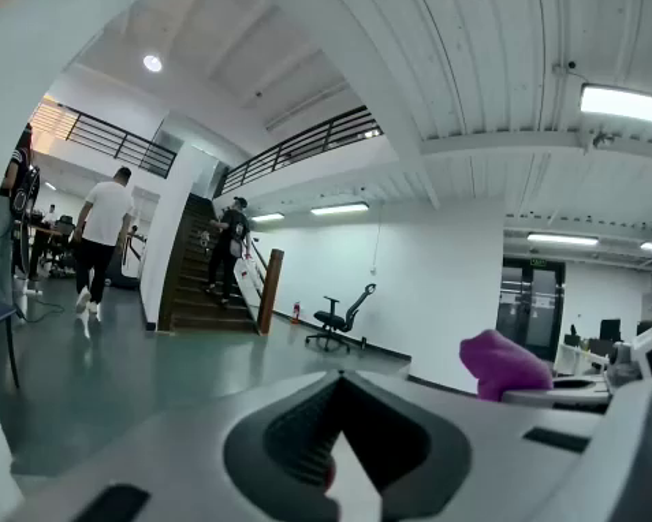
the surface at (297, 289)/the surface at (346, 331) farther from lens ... the surface at (297, 289)
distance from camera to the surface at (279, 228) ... 5.17 metres
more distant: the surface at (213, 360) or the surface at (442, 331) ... the surface at (442, 331)
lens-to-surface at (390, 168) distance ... 2.18 metres
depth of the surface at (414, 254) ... 2.96 metres
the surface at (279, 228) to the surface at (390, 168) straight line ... 3.54 metres
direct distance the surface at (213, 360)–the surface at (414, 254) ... 2.87 metres
